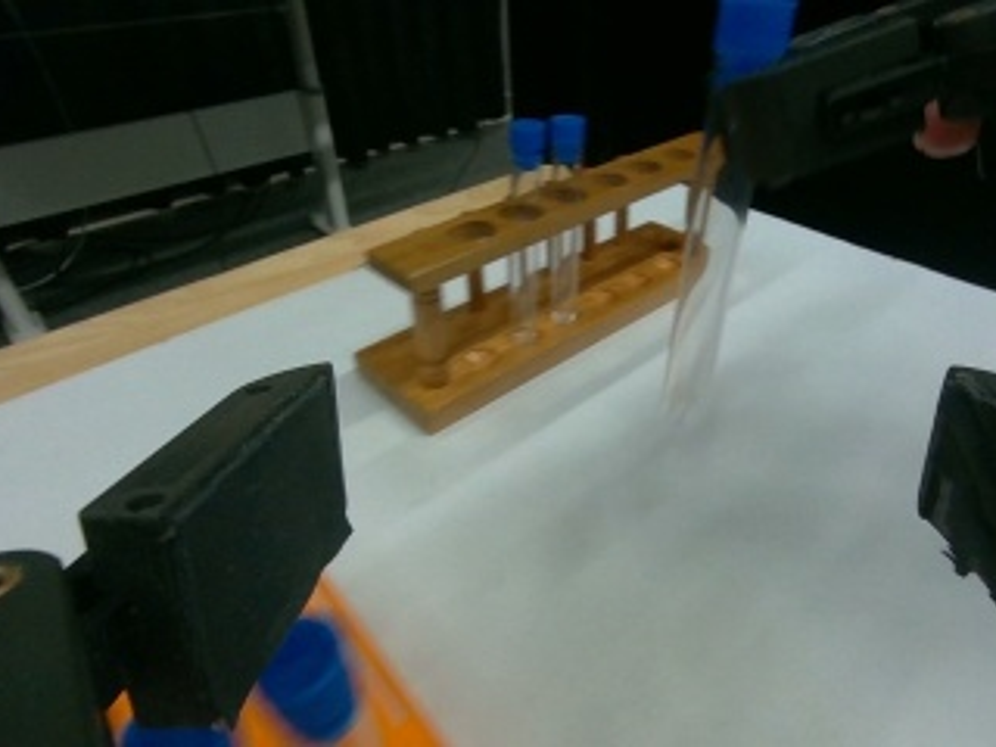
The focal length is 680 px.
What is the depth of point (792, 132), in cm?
14.4
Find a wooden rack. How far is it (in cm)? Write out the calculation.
Position in the image: (452, 362)
Opposite edges: (507, 199), (569, 356)
Size in pixels = √((569 − 507)² + (356 − 199)²) = 169 px
Physical size ≈ 9.0 cm
Distance from the camera = focal length × physical size / size in pixels = 680 × 9.0 / 169 = 36.2 cm
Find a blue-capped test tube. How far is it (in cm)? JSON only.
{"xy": [568, 122], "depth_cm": 32.4}
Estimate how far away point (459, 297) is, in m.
0.428
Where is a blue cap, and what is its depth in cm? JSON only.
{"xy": [328, 708], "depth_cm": 17.0}
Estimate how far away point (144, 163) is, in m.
1.508
